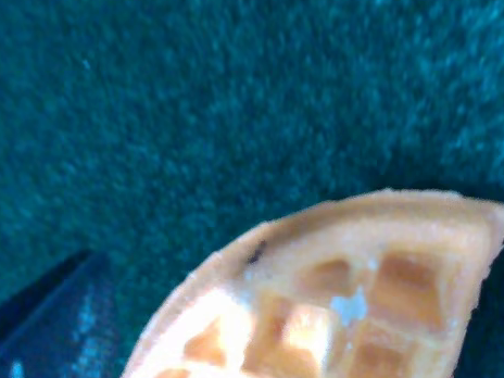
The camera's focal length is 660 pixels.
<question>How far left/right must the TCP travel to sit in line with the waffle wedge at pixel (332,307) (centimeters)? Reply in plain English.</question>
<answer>Looks like 0.4 cm left.</answer>
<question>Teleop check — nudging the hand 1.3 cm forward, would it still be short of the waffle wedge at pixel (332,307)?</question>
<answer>Yep</answer>
